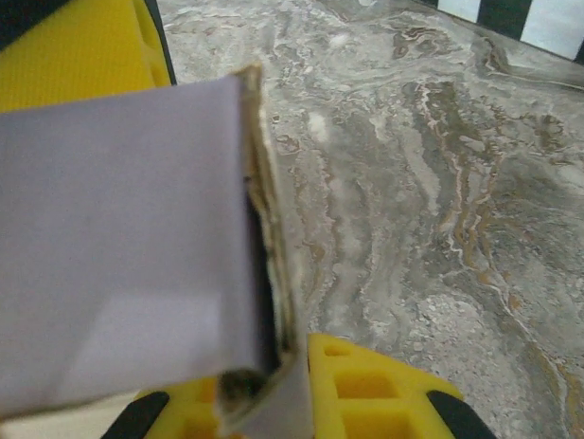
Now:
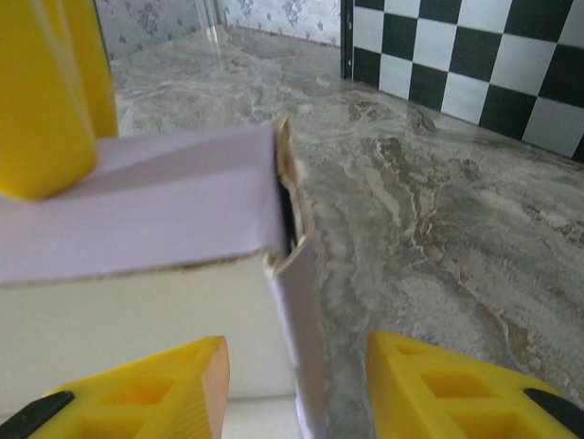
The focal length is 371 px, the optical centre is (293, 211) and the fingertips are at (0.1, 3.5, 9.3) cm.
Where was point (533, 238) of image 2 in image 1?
out of view
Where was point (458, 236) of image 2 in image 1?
[515, 237]
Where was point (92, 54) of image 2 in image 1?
out of view
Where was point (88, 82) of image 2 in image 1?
out of view
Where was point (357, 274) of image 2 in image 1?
[369, 283]
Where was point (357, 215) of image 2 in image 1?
[382, 198]
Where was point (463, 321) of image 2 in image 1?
[501, 369]
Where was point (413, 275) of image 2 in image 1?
[442, 292]
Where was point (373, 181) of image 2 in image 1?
[410, 148]
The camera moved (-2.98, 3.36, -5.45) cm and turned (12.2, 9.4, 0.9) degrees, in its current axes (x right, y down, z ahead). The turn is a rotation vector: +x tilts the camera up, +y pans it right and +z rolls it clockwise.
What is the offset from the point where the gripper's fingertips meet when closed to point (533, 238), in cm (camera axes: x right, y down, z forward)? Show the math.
Same point in image 1: out of view, so can't triangulate
Depth by eye ≈ 23.4 cm
Right of the camera ≈ 15.3 cm
Down from the camera ≈ 1.7 cm
From the fingertips = (right, down, depth) - fingertips = (15.3, 1.7, 23.4) - (0.1, 3.5, 9.3) = (15.2, -1.8, 14.1) cm
Would the fingertips close on that exact spot? no
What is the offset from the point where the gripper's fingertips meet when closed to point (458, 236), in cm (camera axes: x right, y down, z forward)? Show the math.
Same point in image 1: (515, 237)
Lens distortion: small
Corrected for the turn = (515, 237) rotated by (-12.2, -9.4, -0.9) degrees = (446, 311)
Parallax in y = 311 - 236 = 75 px
Pixels from centre = 311 - 211 = 100 px
Depth = (focal length × move down - pixels from centre × move ahead) / parallax = (371 × 3.36 - 100 × (-5.45)) / 75 = (1246.56 - (-545)) / 75 = 1791.56 / 75 = 23.9 cm
Right of the camera = (x - centre x) × depth / focal length = (458 - 293) × 23.9 / 371 = 10.6 cm
Down from the camera = (y - centre y) × depth / focal length = (236 - 211) × 23.9 / 371 = 1.6 cm
From the fingertips = (right, down, depth) - fingertips = (10.6, 1.6, 23.9) - (0.1, 3.5, 9.3) = (10.5, -1.9, 14.6) cm
Would the fingertips close on that exact spot? no
